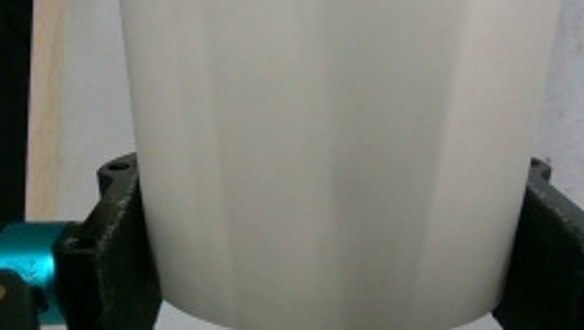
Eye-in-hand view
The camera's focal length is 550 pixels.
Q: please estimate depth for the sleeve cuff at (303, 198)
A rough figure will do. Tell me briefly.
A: I don't see the sleeve cuff anywhere in the frame.
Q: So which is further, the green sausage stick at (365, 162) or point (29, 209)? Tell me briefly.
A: I can't find the green sausage stick in this picture.
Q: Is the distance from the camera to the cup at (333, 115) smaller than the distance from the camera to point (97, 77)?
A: Yep.
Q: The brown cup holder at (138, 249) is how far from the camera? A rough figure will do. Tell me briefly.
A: I'd need a view that shows the brown cup holder, and this one doesn't.
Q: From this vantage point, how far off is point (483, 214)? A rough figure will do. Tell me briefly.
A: Close to 8cm.
